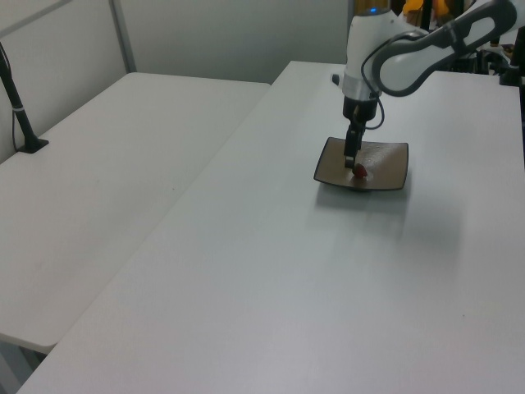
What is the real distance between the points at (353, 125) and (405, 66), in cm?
22.8
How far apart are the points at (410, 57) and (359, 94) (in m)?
0.18
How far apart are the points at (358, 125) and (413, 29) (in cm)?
22.8
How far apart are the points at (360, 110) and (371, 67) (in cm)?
9.9
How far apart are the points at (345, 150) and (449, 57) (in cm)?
31.0
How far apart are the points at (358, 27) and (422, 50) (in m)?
0.16
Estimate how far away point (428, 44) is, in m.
0.90
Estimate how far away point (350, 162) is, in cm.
115.9
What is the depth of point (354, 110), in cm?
110.5
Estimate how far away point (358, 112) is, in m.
1.10
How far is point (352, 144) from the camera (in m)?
1.11
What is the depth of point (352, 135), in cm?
110.6
